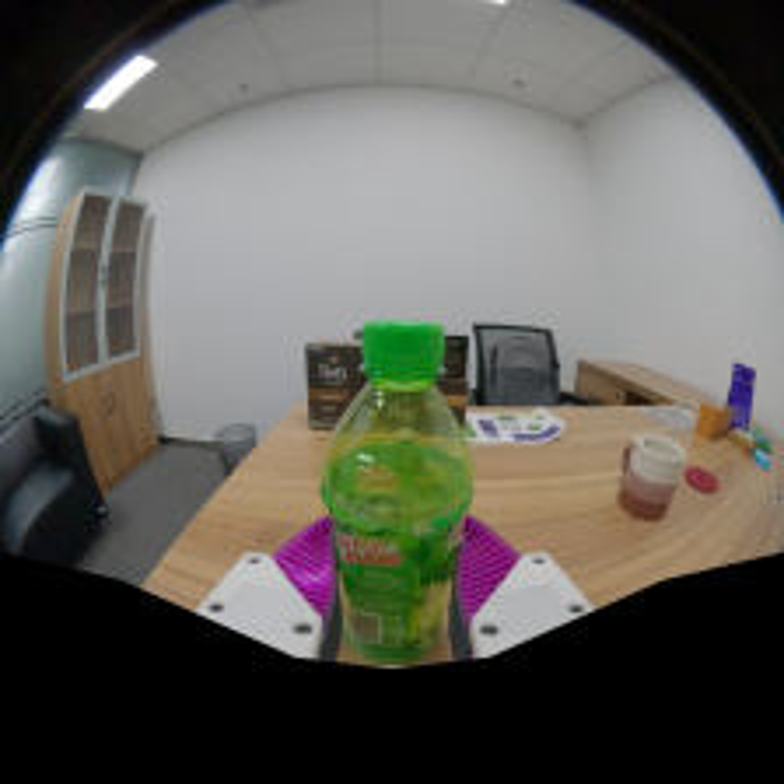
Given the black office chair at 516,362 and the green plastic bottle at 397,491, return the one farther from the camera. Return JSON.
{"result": "black office chair"}

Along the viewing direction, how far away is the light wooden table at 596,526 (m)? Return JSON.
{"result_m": 0.249}

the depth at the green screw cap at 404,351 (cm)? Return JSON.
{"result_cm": 8.9}

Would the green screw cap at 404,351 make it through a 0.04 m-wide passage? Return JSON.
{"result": true}

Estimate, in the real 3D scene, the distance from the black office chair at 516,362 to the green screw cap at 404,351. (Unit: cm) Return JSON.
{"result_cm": 125.4}

